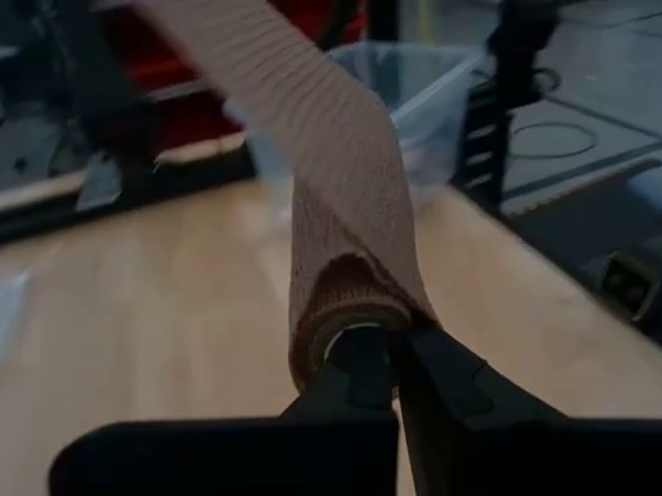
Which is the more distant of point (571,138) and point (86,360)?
Point (571,138).

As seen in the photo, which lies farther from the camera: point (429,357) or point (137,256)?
Point (137,256).

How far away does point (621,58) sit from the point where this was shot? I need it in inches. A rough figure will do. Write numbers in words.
One hundred twenty-eight inches.

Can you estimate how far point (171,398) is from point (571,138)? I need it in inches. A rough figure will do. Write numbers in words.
Ninety-eight inches.

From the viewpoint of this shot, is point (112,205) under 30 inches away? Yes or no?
Yes.

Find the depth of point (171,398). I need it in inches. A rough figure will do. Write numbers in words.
Fourteen inches.

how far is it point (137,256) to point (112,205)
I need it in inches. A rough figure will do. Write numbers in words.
Five inches.

